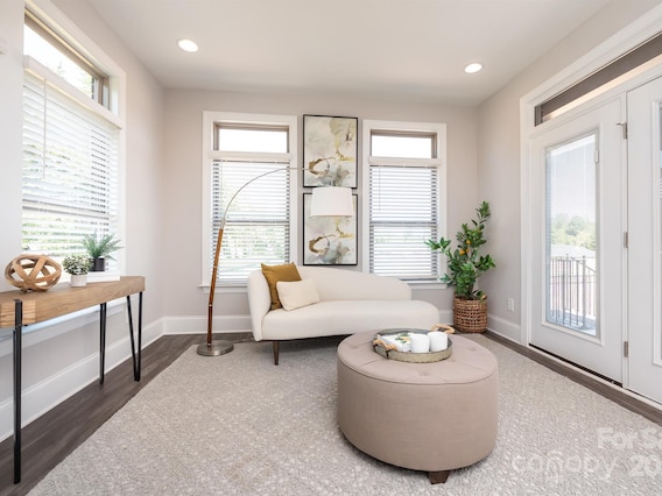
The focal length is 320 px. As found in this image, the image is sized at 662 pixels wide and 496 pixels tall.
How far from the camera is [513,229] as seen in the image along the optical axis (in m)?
3.26

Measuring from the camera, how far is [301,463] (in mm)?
1439

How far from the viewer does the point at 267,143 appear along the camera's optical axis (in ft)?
12.5

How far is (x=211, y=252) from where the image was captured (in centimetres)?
370

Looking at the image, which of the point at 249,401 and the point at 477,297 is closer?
the point at 249,401

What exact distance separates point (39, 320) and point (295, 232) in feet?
8.14

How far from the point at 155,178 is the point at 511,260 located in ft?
12.6

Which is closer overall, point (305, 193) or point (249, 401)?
point (249, 401)

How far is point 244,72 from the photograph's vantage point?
130 inches

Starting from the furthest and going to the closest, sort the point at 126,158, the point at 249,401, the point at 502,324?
the point at 502,324
the point at 126,158
the point at 249,401

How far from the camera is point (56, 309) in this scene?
1565 mm

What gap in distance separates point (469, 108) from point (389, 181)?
1.38 metres

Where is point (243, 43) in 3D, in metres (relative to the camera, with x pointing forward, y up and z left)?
(2.83, 1.78, 0.76)

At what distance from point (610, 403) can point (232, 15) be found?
3.74 metres

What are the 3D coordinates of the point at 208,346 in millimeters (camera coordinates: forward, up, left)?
(3012, -911, 1130)

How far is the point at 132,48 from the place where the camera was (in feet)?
9.63

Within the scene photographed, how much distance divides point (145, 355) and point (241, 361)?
3.00ft

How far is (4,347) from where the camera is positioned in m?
1.70

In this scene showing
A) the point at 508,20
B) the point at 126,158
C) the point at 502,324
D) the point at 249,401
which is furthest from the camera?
the point at 502,324

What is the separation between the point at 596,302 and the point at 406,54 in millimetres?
2633

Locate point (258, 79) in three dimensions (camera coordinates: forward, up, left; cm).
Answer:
(342, 178, 76)

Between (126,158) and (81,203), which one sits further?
(126,158)

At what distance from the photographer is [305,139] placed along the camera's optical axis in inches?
146
